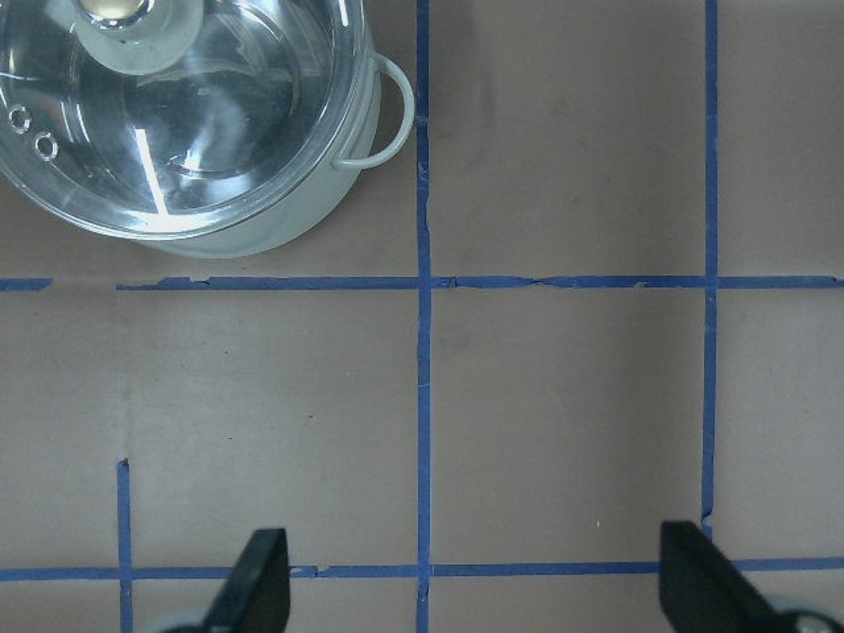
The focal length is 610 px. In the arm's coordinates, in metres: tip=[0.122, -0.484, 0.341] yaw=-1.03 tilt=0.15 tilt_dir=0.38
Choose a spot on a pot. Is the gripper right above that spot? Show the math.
Pot: at (330, 198)
Where the gripper would land: (432, 400)
Offset right in the picture ≈ -0.071 m
Offset up in the picture ≈ 0.154 m
Picture right, in the arm's axes = (cos(yaw), sin(yaw)) = (cos(-1.03), sin(-1.03)) = (0.515, -0.857)
Picture up, in the arm's axes = (-sin(yaw), cos(yaw)) = (0.857, 0.515)
Move = offset right × picture right + offset up × picture up = -0.071 × (0.515, -0.857) + 0.154 × (0.857, 0.515) = (0.095, 0.140) m
New position = tip + move = (0.122, -0.484) + (0.095, 0.140) = (0.217, -0.344) m
Length of the move = √(0.095² + 0.140²) = 0.169 m
Lined up (within 0.02 m)? 0.169 ≥ 0.02, so no
